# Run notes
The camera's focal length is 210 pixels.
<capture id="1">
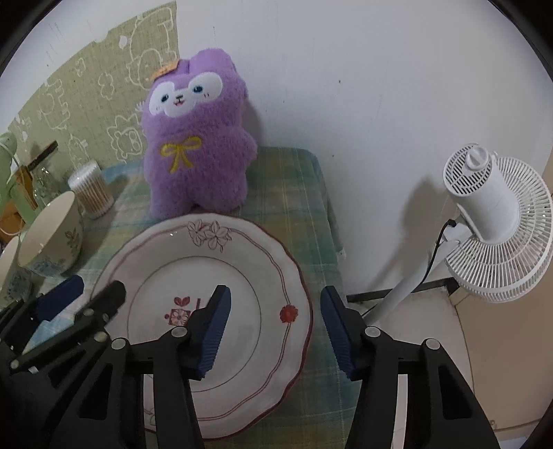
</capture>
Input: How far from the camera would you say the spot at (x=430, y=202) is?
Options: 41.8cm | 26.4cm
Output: 41.8cm
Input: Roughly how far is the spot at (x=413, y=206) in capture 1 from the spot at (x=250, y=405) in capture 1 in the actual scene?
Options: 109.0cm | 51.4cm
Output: 51.4cm
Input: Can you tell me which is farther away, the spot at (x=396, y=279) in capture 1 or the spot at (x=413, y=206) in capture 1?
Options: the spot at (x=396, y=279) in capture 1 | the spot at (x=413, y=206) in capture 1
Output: the spot at (x=396, y=279) in capture 1
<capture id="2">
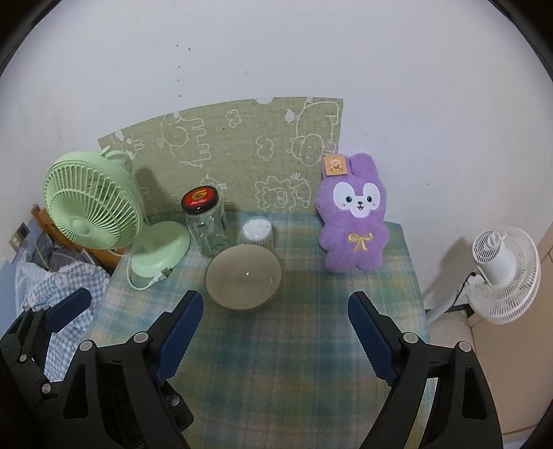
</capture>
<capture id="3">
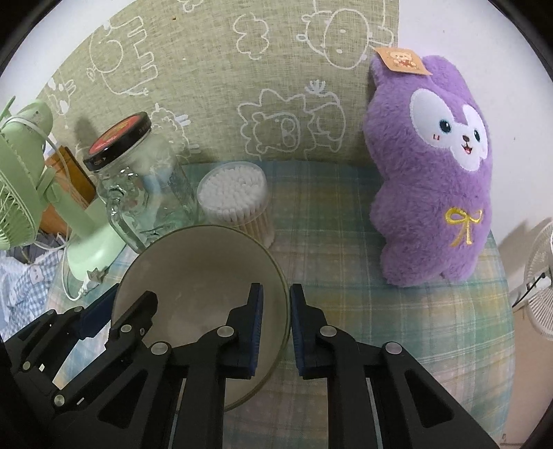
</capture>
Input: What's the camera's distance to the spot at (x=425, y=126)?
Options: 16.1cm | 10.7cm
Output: 10.7cm
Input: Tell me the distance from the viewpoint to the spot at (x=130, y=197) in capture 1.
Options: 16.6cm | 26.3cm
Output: 26.3cm
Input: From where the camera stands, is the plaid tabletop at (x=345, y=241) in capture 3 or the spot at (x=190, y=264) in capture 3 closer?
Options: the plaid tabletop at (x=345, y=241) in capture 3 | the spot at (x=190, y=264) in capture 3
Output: the spot at (x=190, y=264) in capture 3
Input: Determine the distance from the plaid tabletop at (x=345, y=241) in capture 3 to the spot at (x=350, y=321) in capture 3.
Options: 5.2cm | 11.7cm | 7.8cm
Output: 7.8cm
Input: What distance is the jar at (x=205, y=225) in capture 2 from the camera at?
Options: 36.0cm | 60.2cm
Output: 36.0cm
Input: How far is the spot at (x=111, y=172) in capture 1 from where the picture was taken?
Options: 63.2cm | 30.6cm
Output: 30.6cm
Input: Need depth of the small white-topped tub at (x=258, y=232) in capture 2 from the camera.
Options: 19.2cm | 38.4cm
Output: 38.4cm
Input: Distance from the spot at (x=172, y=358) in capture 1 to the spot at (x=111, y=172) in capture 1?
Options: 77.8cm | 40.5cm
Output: 40.5cm
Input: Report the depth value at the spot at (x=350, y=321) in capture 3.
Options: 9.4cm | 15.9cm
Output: 15.9cm
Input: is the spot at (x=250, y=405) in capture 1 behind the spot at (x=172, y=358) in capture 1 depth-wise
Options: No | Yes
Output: Yes
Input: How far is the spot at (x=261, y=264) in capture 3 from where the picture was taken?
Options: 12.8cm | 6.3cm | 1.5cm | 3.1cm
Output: 12.8cm
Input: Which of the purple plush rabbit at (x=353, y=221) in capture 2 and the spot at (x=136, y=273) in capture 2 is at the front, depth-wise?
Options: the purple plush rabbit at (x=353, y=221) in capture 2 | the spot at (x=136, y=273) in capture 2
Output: the purple plush rabbit at (x=353, y=221) in capture 2
